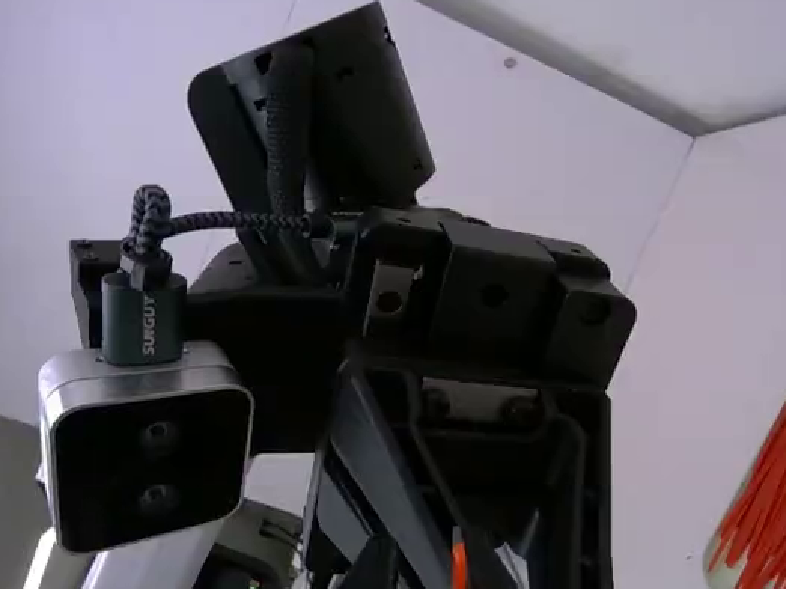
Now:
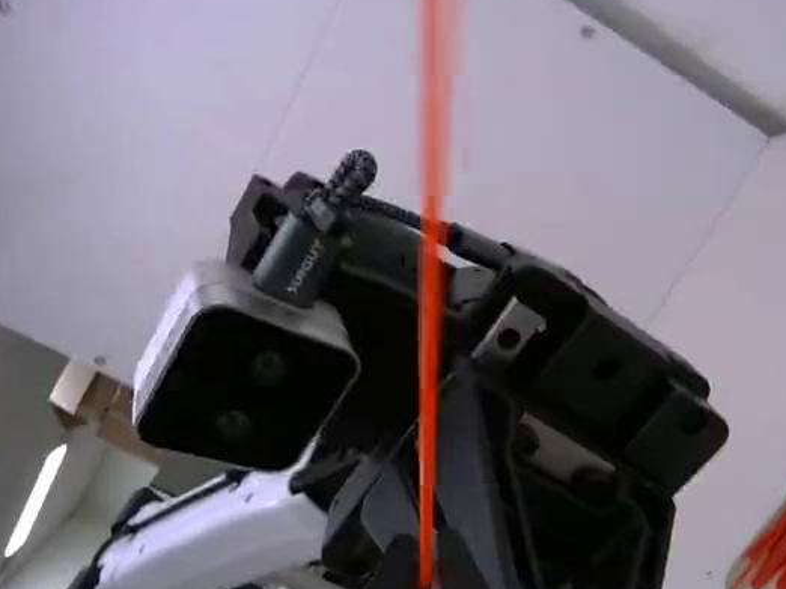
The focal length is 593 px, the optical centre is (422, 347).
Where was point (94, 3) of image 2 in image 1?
[39, 89]
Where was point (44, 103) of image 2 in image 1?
[0, 187]
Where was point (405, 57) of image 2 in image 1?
hidden
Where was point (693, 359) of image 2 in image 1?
[651, 354]
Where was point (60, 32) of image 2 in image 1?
[10, 119]
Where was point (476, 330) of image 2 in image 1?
moved
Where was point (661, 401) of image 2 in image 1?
moved
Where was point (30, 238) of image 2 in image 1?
out of view
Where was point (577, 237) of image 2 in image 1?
hidden
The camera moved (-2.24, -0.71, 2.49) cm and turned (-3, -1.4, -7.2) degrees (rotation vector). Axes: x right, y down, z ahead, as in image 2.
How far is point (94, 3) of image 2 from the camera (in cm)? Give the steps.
In image 1: (39, 89)
Lens distortion: small
Corrected for the turn = (39, 89) rotated by (3, 1.4, 7.2) degrees = (87, 9)
Parallax in x = 87 - 94 = -7 px, too small to triangulate
Depth by eye ~ 76.0 cm
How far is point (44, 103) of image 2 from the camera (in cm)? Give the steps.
In image 1: (0, 187)
Lens distortion: small
Corrected for the turn = (0, 187) rotated by (3, 1.4, 7.2) degrees = (39, 105)
Parallax in x = 39 - 44 = -5 px, too small to triangulate
Depth by eye ~ 78.9 cm
